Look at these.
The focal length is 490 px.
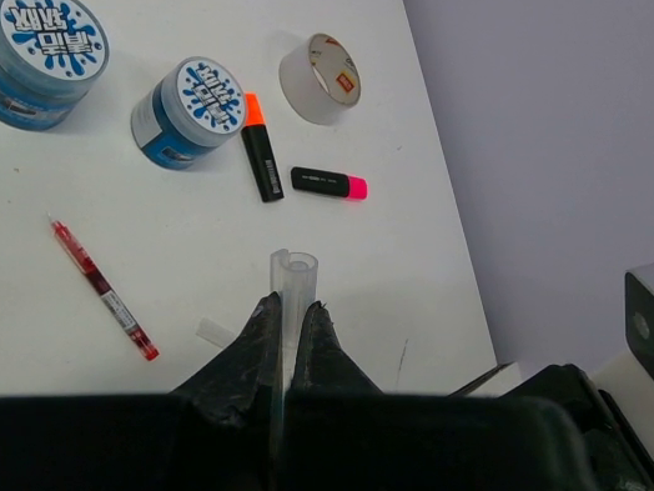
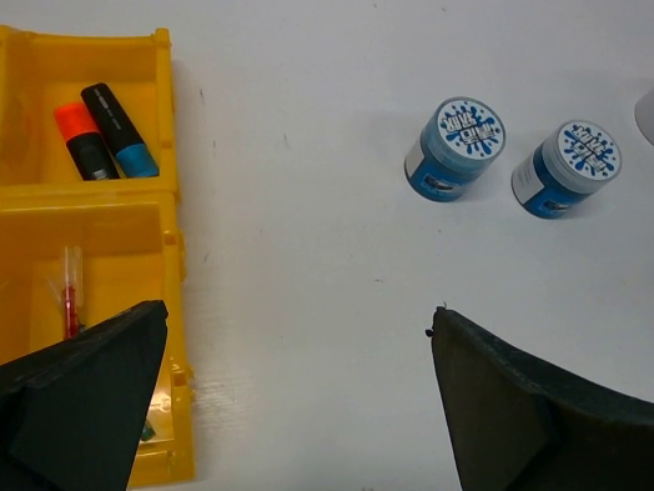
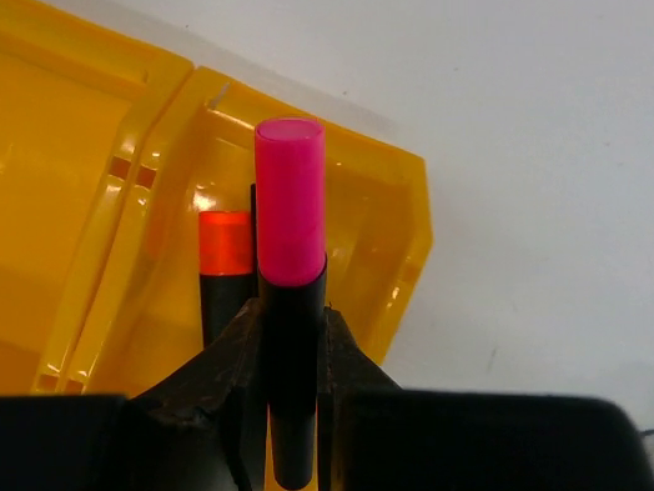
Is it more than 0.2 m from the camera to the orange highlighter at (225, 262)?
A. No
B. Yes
B.
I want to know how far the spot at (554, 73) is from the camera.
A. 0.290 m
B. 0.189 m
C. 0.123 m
A.
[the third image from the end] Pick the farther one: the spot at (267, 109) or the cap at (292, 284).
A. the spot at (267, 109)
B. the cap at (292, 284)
A.
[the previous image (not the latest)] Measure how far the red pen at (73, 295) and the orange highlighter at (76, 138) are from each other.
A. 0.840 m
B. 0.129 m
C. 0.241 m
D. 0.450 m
B.
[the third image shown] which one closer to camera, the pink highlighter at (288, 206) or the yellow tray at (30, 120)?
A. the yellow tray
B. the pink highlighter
B.
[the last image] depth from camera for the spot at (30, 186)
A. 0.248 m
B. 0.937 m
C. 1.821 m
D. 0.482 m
A.
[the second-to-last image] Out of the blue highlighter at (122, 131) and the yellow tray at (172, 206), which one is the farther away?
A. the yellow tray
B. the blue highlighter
B.
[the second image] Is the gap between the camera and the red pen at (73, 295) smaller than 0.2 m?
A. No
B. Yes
A.
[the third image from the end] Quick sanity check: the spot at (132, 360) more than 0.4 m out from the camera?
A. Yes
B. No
B.
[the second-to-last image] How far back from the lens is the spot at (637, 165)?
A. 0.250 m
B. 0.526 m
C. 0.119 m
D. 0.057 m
B.
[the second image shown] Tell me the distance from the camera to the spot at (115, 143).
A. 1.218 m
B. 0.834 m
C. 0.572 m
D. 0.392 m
D.
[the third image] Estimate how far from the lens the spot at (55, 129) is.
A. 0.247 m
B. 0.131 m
A.
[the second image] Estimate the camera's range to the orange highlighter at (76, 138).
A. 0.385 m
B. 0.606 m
A.
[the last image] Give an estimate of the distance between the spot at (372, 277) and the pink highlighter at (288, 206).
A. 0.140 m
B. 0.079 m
A.
